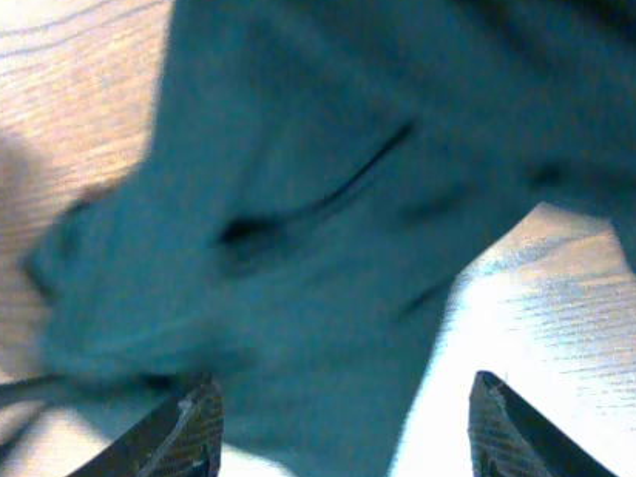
Q1. Tell me if the tool tip is pointed at the dark fabric at (408, 93) with no more than 3 cm of miss.
A1. No

Q2. How far forward must the end effector still travel before its fingertips come level with the dark fabric at (408, 93)? No need to be exact.
A2. 17 cm

